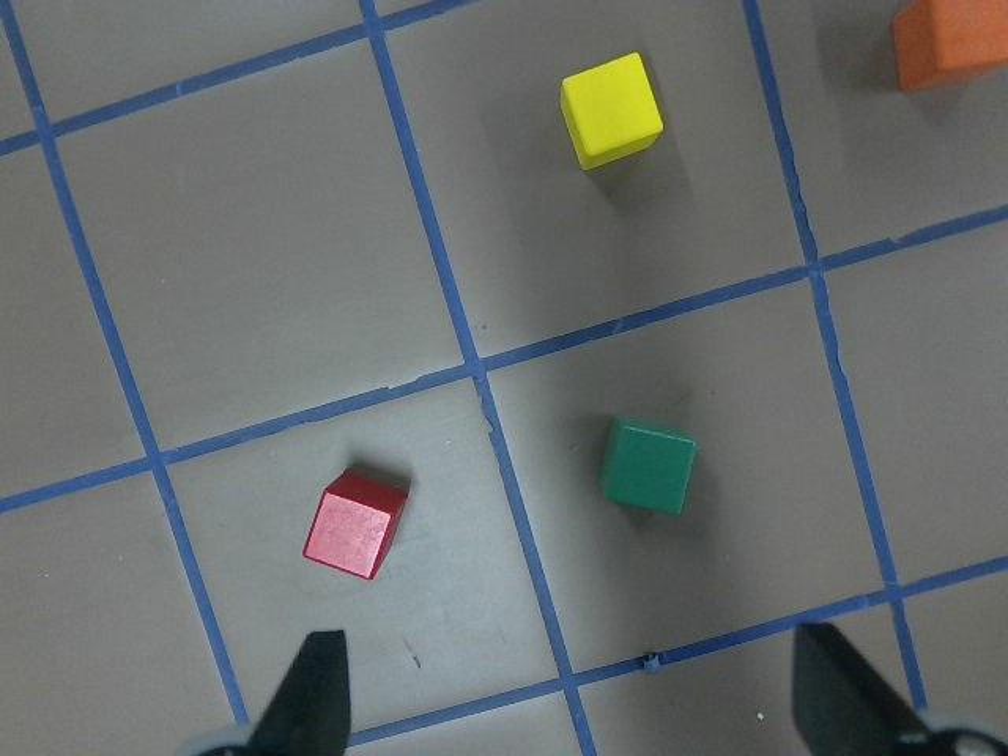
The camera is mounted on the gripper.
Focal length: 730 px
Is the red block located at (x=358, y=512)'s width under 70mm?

yes

